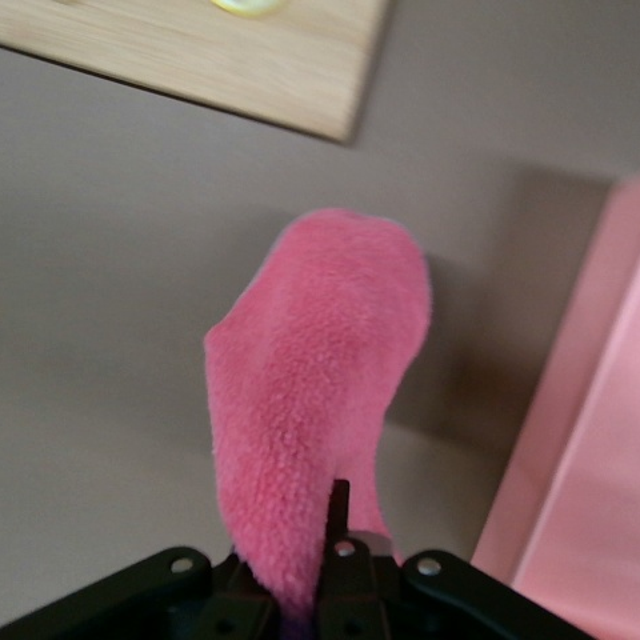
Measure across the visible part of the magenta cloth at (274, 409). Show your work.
Actual size ≈ 6.1 cm
Opposite edges: (209, 397), (380, 430)
Apparent size = √((380 − 209)² + (430 − 397)²) = 174 px
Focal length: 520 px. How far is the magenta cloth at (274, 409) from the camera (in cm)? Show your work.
Distance from the camera = focal length × actual size / apparent size = 520 × 6.1 / 174 = 18.2 cm
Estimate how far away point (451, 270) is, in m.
0.339
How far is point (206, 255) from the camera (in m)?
0.353
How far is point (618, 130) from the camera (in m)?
0.314
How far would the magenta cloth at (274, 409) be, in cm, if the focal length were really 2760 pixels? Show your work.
Distance from the camera = focal length × actual size / apparent size = 2760 × 6.1 / 174 = 96.8 cm
